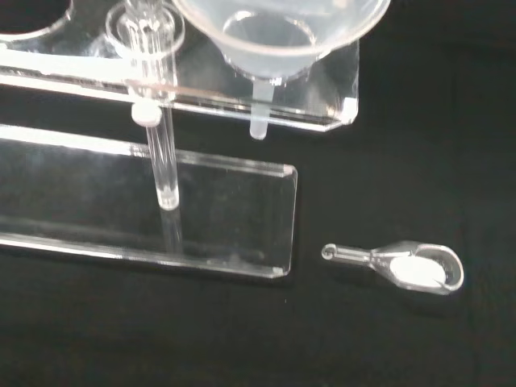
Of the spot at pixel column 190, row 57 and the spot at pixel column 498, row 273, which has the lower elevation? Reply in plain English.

The spot at pixel column 498, row 273 is lower.

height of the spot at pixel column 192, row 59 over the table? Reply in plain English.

It's 7.2 in up.

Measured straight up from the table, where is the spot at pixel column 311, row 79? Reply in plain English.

Its height is 7.3 in.

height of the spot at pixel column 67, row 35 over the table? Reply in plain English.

It's 7.1 in up.

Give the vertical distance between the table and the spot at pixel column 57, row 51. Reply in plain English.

It's 7.1 in up.

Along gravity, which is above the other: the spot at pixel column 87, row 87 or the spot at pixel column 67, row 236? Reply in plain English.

The spot at pixel column 87, row 87 is higher.

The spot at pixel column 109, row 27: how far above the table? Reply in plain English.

It's 7.2 in up.

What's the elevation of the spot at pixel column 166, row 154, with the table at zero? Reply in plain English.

It's 3.3 in up.

